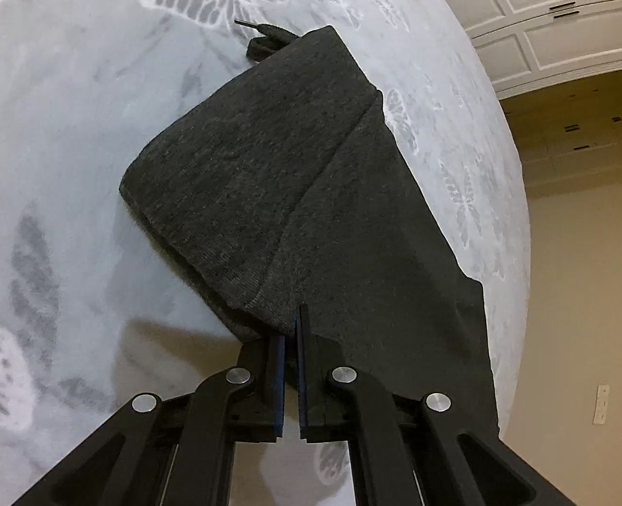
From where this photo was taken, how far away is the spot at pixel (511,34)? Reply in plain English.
The z-distance from the camera to the spot at pixel (511,34) is 121.3 centimeters.
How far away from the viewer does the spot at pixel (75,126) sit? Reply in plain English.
The range from the camera to the spot at pixel (75,126) is 8.4 centimeters.
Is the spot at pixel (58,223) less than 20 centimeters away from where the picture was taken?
yes
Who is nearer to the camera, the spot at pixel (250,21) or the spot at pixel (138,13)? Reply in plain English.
Of the spot at pixel (250,21) and the spot at pixel (138,13), the lower depth value goes to the spot at pixel (138,13).
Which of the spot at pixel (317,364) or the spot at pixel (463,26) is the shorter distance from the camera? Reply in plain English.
The nearer to the camera, of the spot at pixel (317,364) and the spot at pixel (463,26), is the spot at pixel (317,364).
